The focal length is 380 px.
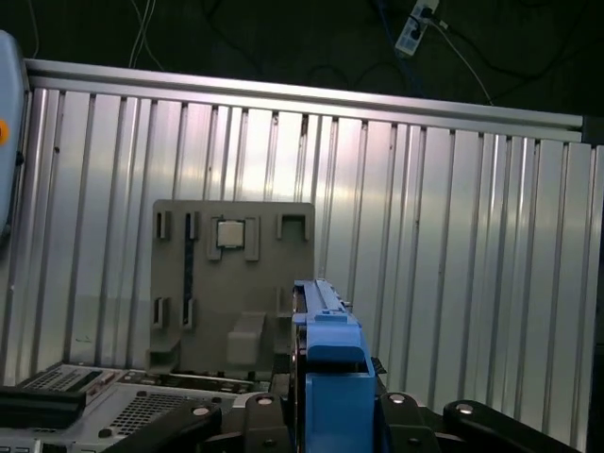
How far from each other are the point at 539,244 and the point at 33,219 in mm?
674

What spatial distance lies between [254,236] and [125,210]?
0.174 m

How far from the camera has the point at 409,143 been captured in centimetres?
50.6

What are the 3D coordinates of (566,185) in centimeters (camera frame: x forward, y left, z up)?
(51.1, -36.8, 6.3)

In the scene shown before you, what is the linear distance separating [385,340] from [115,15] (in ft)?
4.777

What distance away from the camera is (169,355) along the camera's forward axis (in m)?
0.453

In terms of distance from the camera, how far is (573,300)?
19.95 inches

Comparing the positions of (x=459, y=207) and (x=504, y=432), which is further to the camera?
(x=459, y=207)

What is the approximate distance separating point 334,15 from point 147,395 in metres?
1.369

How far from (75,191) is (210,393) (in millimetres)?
310

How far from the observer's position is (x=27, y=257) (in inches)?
18.86

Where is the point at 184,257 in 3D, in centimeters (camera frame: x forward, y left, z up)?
(47.5, 14.6, -3.3)

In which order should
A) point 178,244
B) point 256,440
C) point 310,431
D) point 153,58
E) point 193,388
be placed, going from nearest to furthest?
point 256,440
point 310,431
point 193,388
point 178,244
point 153,58

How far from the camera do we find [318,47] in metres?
1.338

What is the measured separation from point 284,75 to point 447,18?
2.116 ft

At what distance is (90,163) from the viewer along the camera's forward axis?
486 millimetres

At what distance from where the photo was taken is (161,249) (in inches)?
18.73

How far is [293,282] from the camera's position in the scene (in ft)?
1.575

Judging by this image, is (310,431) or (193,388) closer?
(310,431)

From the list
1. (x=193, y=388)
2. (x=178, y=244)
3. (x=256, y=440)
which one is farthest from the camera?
(x=178, y=244)

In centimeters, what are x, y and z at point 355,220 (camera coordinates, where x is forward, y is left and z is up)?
(50.1, -7.4, 1.4)

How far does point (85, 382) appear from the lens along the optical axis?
0.418m
